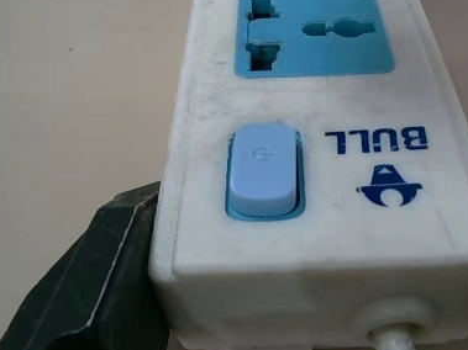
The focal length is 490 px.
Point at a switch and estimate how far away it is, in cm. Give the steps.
Pixel: (263, 173)
Edges: (227, 171), (300, 171)
Span in pixels = 300 - 227 = 73 px
True span: about 1.1 cm
Distance from the camera = focal length * true span / span in pixels = 490 * 1.1 / 73 = 7.4 cm
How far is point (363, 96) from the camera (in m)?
0.09
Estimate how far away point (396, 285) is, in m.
0.07
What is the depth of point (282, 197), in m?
0.07
